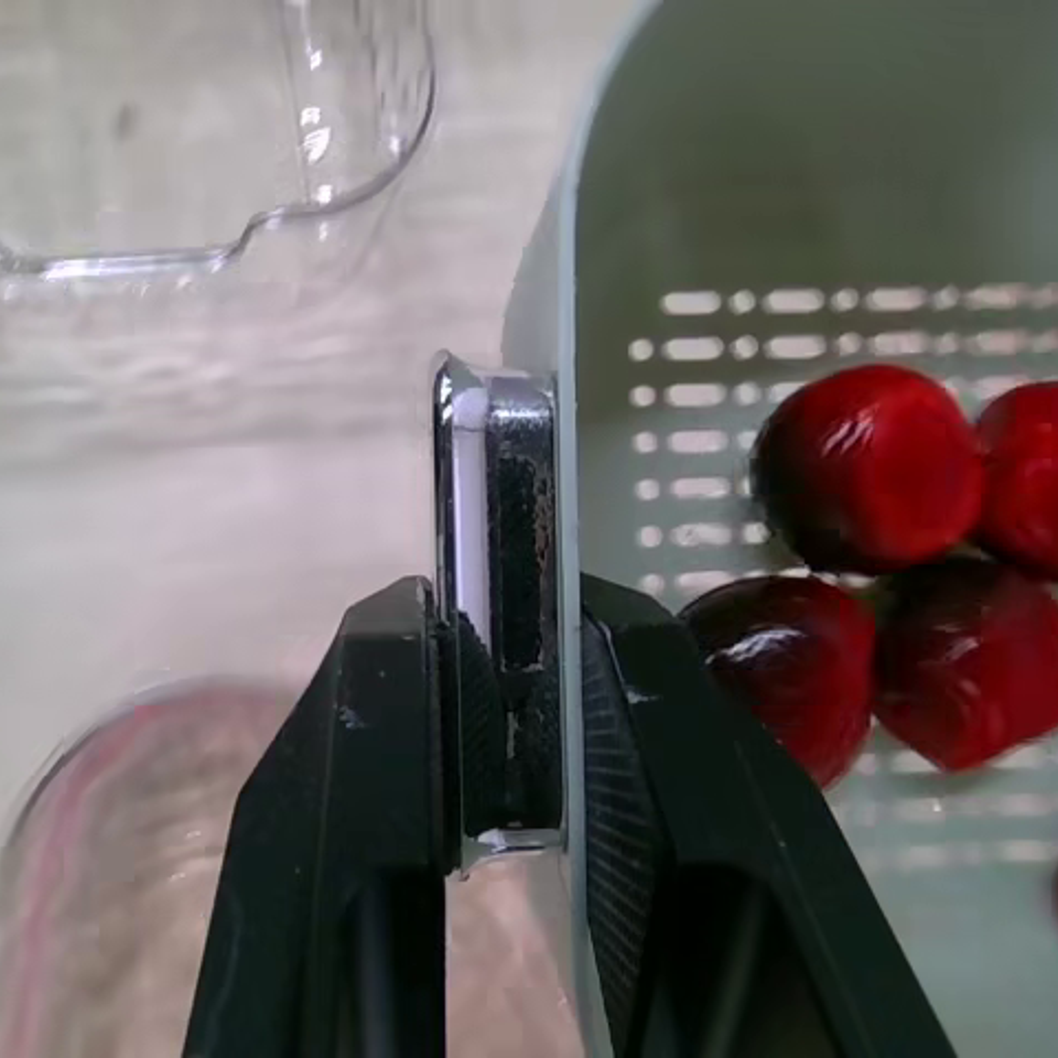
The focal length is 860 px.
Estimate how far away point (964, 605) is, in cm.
11.5
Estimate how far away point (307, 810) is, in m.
0.06
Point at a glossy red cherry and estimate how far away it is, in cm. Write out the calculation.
Position in the image: (981, 677)
Edges: (945, 560), (998, 755)
Size in pixels = √((998 − 945)² + (755 − 560)²) = 202 px
Actual size ≈ 2.7 cm
Distance from the camera = focal length × actual size / size in pixels = 860 × 2.7 / 202 = 11.5 cm
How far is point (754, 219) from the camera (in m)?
0.13
